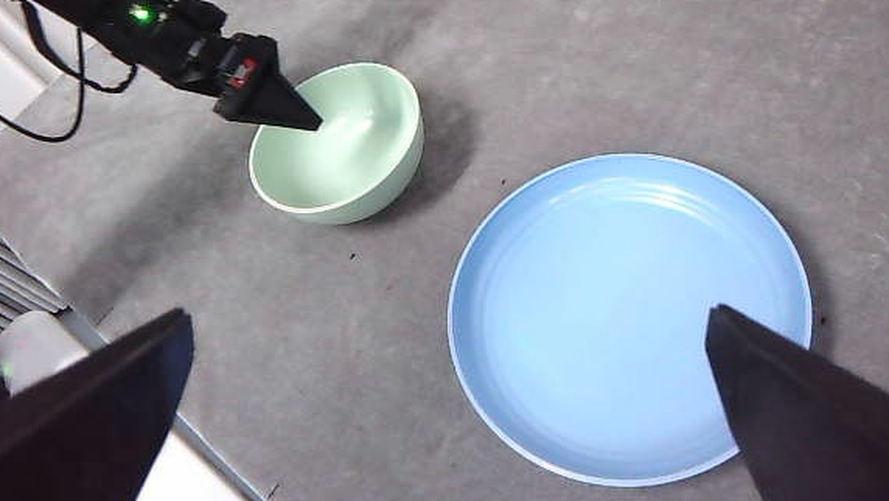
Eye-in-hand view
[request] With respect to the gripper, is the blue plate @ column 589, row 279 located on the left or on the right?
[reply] right
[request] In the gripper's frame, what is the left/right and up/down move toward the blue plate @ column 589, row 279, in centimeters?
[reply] right: 8.6; down: 15.1
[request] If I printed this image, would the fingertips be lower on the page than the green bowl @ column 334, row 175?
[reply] yes
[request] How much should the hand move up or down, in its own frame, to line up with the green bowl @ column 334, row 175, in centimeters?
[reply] down: 13.9
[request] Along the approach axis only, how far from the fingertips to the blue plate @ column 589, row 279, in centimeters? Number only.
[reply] 27.0
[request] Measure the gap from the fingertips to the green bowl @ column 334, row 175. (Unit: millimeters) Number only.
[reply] 442
